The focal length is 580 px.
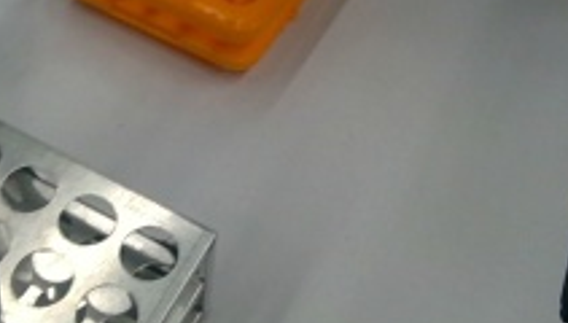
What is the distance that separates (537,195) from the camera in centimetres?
31.0

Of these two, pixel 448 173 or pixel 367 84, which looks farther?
pixel 367 84

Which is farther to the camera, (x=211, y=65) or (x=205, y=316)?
(x=211, y=65)

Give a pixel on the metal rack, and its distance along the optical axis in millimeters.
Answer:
(100,289), 172 millimeters

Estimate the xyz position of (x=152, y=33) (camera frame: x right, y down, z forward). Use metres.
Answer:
(-0.072, -0.070, 0.313)

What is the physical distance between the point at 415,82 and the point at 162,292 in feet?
0.709

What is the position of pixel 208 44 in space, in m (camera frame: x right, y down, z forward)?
(-0.040, -0.061, 0.302)

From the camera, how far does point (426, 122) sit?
326 mm

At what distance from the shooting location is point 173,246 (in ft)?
0.609

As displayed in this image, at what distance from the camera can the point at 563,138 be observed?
33.4 centimetres

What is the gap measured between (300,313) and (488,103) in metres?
0.168

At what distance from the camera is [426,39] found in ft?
1.182

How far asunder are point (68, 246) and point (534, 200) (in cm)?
23.4

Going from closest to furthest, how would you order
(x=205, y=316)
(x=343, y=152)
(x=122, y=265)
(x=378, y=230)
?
(x=122, y=265), (x=205, y=316), (x=378, y=230), (x=343, y=152)

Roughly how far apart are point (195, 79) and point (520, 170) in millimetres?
178

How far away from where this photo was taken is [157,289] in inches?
6.87

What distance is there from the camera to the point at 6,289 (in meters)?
0.166

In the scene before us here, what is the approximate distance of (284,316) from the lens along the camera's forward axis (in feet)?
0.830
